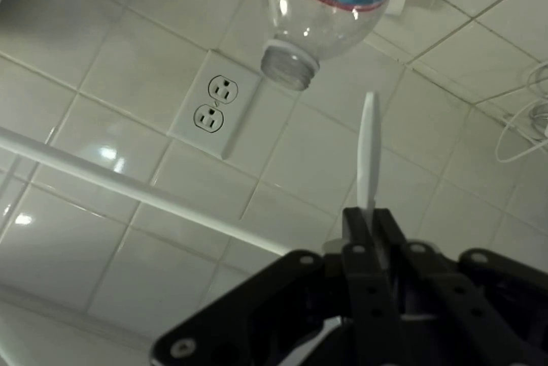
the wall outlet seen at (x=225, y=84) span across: 68 millimetres
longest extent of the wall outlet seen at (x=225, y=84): 110 millimetres
